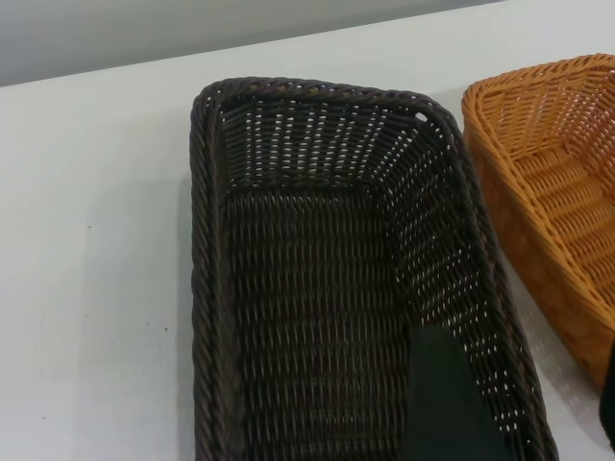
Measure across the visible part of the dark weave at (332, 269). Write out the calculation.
Physical size ≈ 20.2 cm
Opposite edges: (193, 272), (500, 267)
Size in pixels = √((500 − 193)² + (272 − 267)²) = 307 px
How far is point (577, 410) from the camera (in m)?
0.46
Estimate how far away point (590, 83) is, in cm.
55.3
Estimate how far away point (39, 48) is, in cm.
57.3
